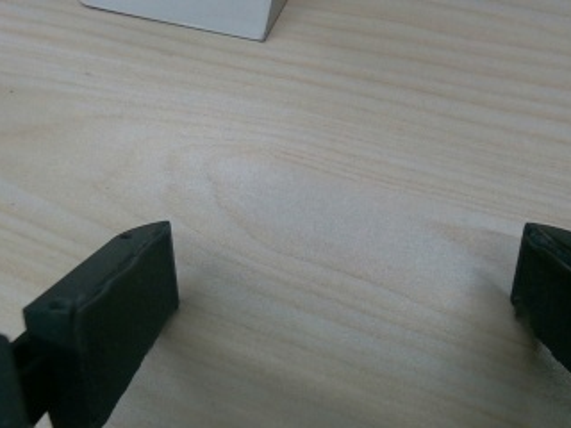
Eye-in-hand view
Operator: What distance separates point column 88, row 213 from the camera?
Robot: Measured from the camera, point column 88, row 213 is 4.6 inches away.
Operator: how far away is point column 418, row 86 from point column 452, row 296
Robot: The distance from point column 452, row 296 to point column 418, row 86 is 3.0 inches.
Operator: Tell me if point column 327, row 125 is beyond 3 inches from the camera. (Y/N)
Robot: Y
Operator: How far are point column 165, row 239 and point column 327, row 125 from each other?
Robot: The distance of point column 165, row 239 from point column 327, row 125 is about 2.8 inches.
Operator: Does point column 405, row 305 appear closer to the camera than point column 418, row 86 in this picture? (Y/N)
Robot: Y
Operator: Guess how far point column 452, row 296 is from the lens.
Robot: From the viewpoint of this photo, point column 452, row 296 is 3.9 inches away.
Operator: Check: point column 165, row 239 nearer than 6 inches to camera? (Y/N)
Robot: Y
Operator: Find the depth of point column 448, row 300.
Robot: The depth of point column 448, row 300 is 3.8 inches.
